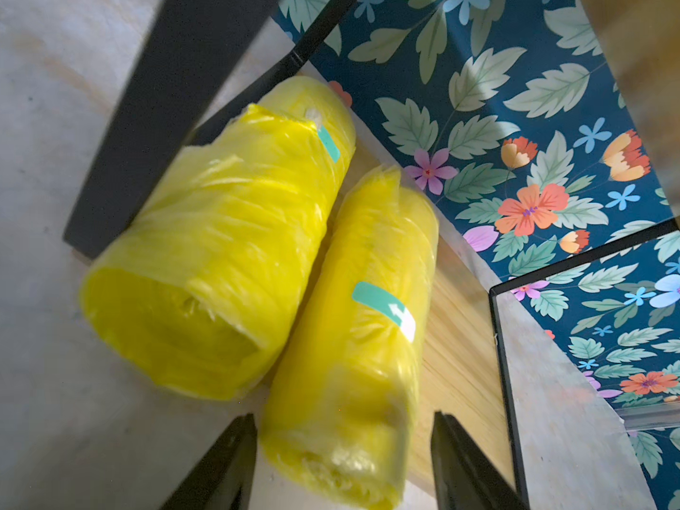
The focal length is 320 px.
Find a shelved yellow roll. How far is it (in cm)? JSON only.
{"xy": [194, 288], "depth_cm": 6.7}
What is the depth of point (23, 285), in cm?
9.3
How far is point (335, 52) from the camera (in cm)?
31.3
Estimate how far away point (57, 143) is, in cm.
11.5
